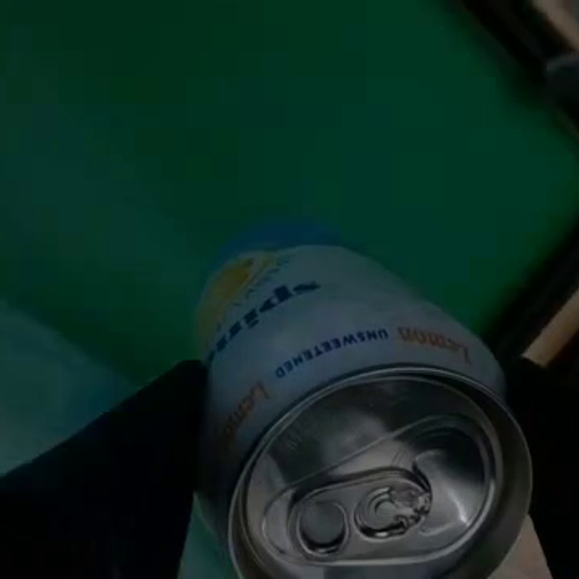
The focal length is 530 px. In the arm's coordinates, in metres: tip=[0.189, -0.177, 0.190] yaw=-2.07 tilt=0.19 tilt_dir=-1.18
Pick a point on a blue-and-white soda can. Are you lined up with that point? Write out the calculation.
Blue-and-white soda can: at (336, 348)
Where the gripper would land: (344, 381)
Error right in the picture: about -0.006 m
Error up in the picture: about 0.013 m
Picture right, in the arm's axes = (cos(yaw), sin(yaw)) = (cos(-2.07), sin(-2.07)) = (-0.479, -0.878)
Picture up, in the arm's axes = (-sin(yaw), cos(yaw)) = (0.878, -0.479)
Move = error right * picture right + error up * picture up = -0.006 * (-0.479, -0.878) + 0.013 * (0.878, -0.479) = (0.014, -0.001) m
Goal = tip + move = (0.189, -0.177) + (0.014, -0.001) = (0.203, -0.178) m
Length of the move = sqrt(0.014^2 + (-0.001)^2) = 0.014 m
Lined up (within 0.02 m)? 0.014 < 0.02, so yes
